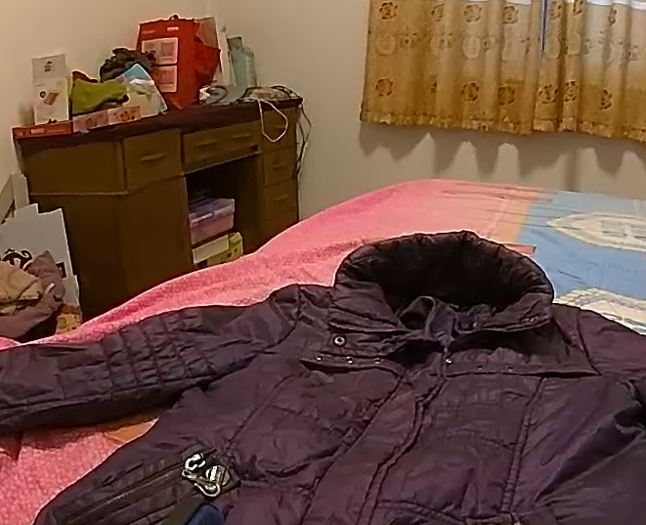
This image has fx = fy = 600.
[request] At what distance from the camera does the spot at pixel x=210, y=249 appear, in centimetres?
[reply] Maybe 227 centimetres.
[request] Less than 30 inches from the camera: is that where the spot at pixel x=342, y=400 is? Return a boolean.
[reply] True
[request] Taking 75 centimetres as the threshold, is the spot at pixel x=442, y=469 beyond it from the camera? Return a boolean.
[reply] False
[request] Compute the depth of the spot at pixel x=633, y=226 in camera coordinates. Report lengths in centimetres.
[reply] It's about 111 centimetres away.
